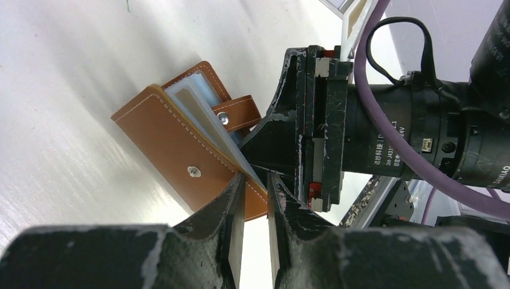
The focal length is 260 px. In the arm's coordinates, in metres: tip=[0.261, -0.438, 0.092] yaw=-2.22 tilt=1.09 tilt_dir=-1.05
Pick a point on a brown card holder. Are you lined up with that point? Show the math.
Brown card holder: pixel (172, 142)
Spot straight below the gripper: (196, 173)
Error right in the picture ≈ -0.040 m
Error up in the picture ≈ 0.020 m
Picture right, in the arm's axes = (cos(yaw), sin(yaw)) = (cos(-2.22), sin(-2.22)) = (-0.605, -0.797)
Picture up, in the arm's axes = (-sin(yaw), cos(yaw)) = (0.797, -0.605)
Move = error right × picture right + error up × picture up = -0.040 × (-0.605, -0.797) + 0.020 × (0.797, -0.605) = (0.040, 0.020) m
Target = tip + move = (0.261, -0.438) + (0.040, 0.020) = (0.301, -0.418) m
Length of the move = √(0.040² + 0.020²) = 0.045 m
Lined up (within 0.02 m)? 0.045 ≥ 0.02, so no
